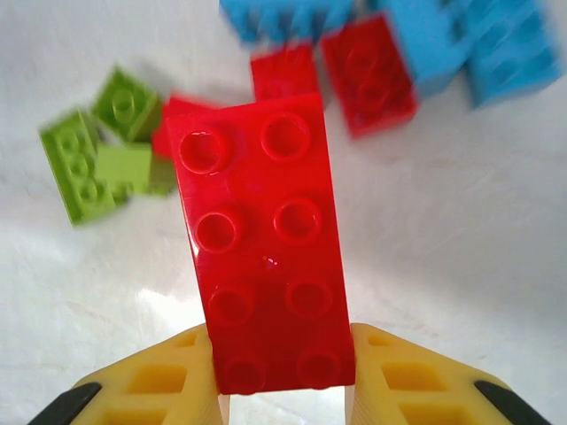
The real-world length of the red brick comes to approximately 0.061 m.
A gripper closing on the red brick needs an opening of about 0.031 m.
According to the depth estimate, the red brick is 0.073 m from the camera.
